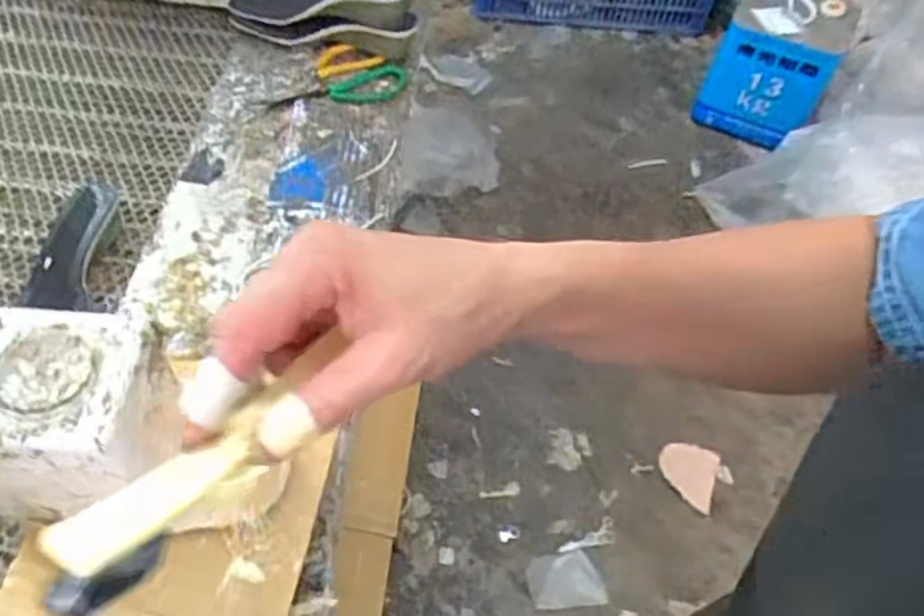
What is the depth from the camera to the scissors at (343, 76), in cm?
93.0
